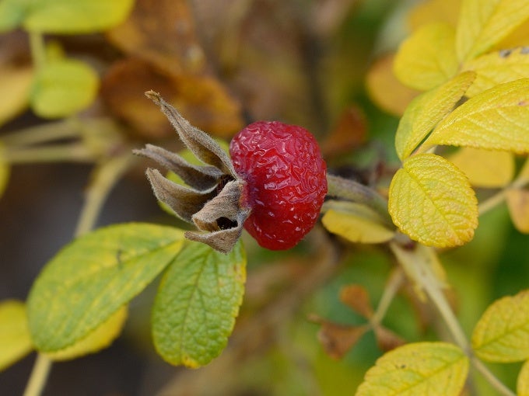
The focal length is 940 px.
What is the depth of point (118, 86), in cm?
25.1
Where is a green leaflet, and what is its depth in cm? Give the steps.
Location: (96, 280)
Endpoints: (30, 330), (172, 227)
Size in pixels = sqrt((172 - 30)^2 + (330 - 227)^2) = 175 px
Actual size: about 3.3 cm
Depth = focal length * actual size / size in pixels = 940 * 3.3 / 175 = 17.7 cm
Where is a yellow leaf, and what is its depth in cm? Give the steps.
Location: (433, 202)
Endpoints: (404, 162), (464, 243)
Size in pixels = sqrt((464 - 404)^2 + (243 - 162)^2) = 101 px
Actual size: about 1.6 cm
Depth = focal length * actual size / size in pixels = 940 * 1.6 / 101 = 14.9 cm
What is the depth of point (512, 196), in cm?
19.6
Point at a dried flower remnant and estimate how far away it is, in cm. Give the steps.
Location: (202, 184)
Endpoints: (149, 91), (232, 246)
Size in pixels = sqrt((232 - 149)^2 + (246 - 91)^2) = 176 px
Actual size: about 2.8 cm
Depth = focal length * actual size / size in pixels = 940 * 2.8 / 176 = 15.0 cm
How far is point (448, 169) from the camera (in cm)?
14.8
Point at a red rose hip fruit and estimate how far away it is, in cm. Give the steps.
Location: (279, 182)
Endpoints: (270, 121), (289, 247)
Size in pixels = sqrt((289 - 270)^2 + (247 - 121)^2) = 127 px
Actual size: about 2.1 cm
Depth = focal length * actual size / size in pixels = 940 * 2.1 / 127 = 15.5 cm
